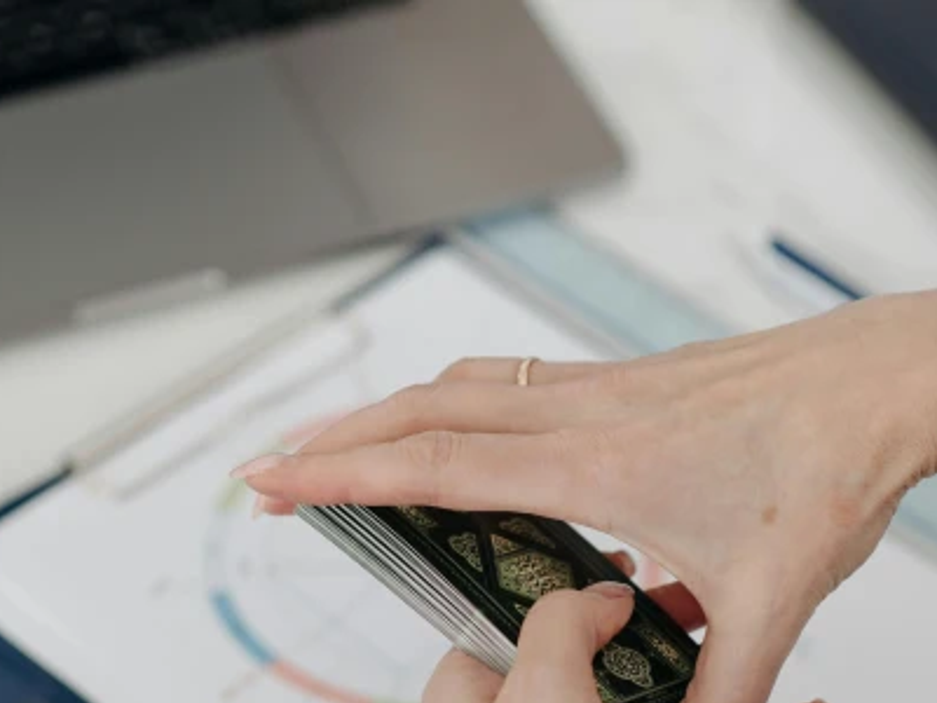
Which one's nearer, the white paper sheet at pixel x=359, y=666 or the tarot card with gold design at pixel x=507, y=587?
The tarot card with gold design.
